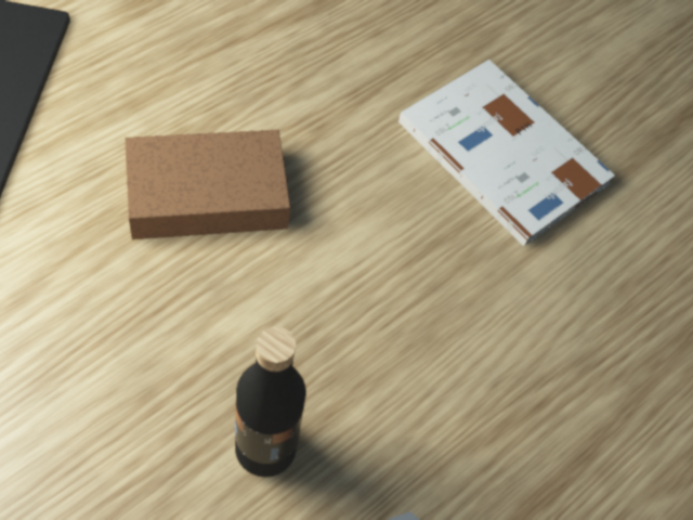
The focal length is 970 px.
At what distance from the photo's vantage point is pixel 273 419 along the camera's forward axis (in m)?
0.808

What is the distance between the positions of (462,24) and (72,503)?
2.500ft

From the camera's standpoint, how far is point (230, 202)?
1034 mm

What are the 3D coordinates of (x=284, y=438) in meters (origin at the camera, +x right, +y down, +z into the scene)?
(-0.054, 0.156, 0.848)

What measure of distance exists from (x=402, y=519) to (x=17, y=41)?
2.340ft

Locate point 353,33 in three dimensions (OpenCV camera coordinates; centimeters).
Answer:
(0.9, -28.9, 123.6)

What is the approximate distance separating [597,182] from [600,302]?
152mm

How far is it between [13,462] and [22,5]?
1.881ft

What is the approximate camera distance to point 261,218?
1048 millimetres

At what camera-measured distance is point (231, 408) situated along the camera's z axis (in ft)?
3.156

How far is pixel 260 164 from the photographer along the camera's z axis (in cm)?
106.3

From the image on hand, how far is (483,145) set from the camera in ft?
3.751

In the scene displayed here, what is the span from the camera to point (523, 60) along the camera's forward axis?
124.4cm

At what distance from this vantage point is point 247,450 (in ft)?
2.892

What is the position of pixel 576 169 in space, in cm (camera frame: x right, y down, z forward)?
(27.0, -10.6, 114.0)

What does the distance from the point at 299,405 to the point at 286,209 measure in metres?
0.286

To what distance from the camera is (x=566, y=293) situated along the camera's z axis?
1072 mm
